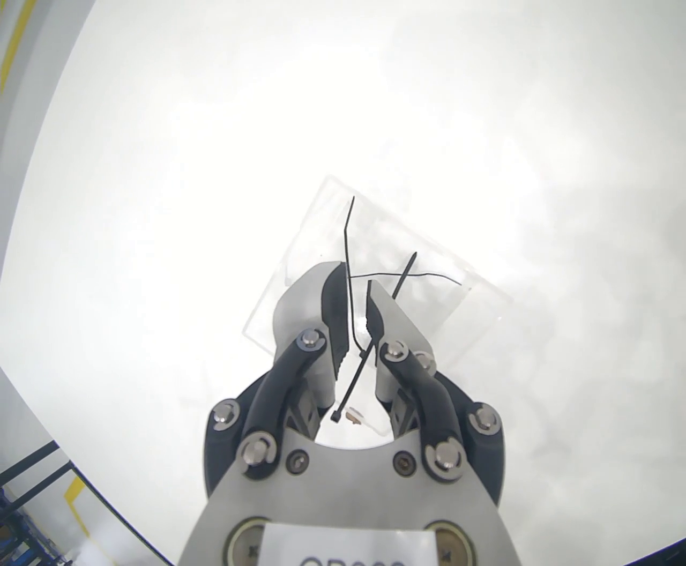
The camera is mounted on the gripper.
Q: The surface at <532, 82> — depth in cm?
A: 11.1
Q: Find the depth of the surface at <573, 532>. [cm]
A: 16.4
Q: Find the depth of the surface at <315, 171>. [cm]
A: 14.6
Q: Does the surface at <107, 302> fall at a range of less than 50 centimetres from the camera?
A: Yep.
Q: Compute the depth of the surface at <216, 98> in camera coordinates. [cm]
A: 15.0
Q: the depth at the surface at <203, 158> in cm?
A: 16.1
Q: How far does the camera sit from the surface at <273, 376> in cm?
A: 7.2
